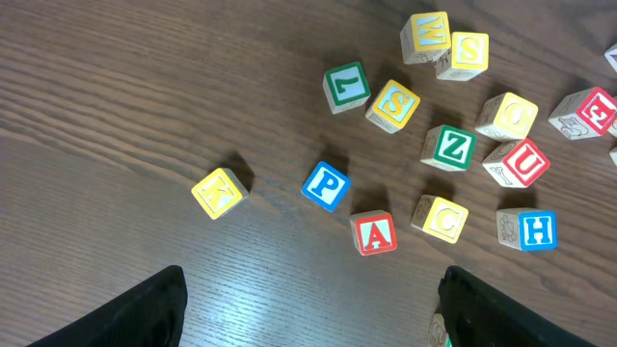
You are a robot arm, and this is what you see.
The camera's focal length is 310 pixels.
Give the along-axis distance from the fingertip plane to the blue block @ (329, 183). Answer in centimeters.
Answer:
14.7cm.
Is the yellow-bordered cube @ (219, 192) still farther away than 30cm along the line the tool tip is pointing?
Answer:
No.
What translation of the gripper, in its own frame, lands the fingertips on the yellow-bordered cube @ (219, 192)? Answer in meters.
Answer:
Left: 0.071m, down: 0.048m and forward: 0.142m.
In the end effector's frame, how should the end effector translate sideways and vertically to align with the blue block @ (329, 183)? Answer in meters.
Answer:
Right: 0.015m and down: 0.043m.
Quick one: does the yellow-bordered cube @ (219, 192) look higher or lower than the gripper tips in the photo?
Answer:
Higher.
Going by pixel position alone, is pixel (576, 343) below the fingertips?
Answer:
Yes.
